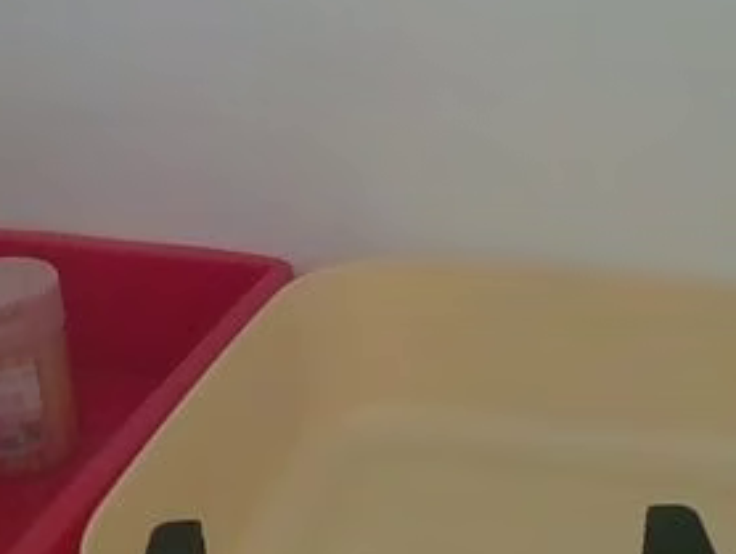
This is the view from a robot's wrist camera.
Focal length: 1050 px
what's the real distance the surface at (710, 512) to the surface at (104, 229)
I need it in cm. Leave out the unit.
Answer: 30.2
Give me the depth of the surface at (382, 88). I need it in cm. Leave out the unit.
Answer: 44.2
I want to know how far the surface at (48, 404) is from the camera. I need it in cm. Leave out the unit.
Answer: 42.5
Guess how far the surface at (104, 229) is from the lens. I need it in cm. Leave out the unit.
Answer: 50.4
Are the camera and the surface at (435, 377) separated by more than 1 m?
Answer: no
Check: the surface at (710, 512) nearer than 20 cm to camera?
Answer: no
